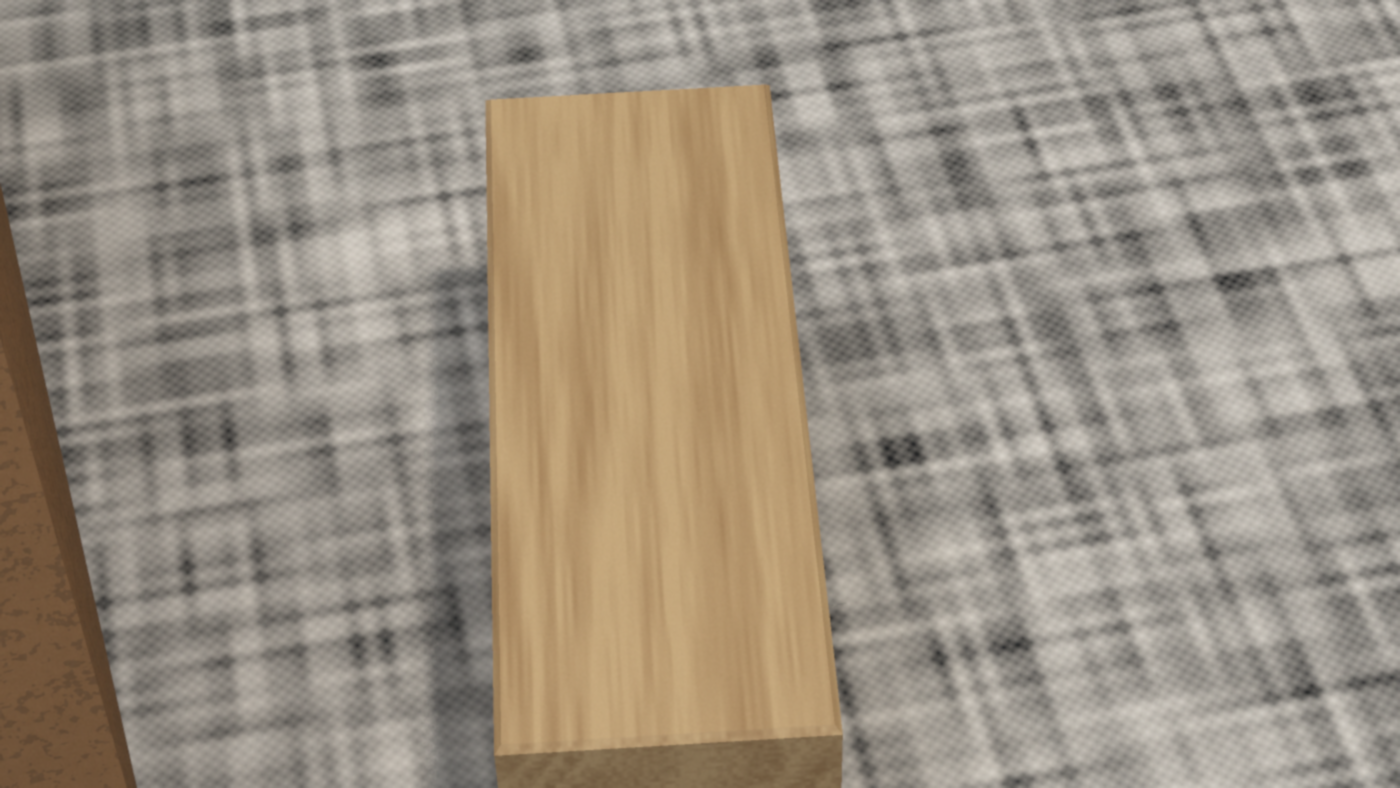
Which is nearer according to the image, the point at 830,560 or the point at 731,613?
the point at 731,613

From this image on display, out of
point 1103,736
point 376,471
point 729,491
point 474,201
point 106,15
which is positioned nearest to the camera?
point 729,491

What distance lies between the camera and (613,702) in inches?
19.13

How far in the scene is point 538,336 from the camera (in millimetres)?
543

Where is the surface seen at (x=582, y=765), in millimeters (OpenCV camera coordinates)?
(-19, 61, 484)

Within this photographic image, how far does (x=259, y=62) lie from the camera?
2.354ft

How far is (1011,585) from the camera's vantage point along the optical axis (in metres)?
0.602

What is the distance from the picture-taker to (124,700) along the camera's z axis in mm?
587

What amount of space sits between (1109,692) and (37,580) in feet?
0.738

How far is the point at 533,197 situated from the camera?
1.865 feet

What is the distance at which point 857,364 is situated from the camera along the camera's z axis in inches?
25.38

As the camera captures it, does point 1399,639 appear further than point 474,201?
No

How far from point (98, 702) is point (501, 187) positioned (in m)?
0.141

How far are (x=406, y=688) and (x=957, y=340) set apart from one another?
148 mm

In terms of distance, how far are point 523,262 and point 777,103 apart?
16.2 centimetres

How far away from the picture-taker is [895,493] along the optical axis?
61.9cm

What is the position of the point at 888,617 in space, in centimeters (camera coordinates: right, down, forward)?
(3.8, 4.5, 59.7)
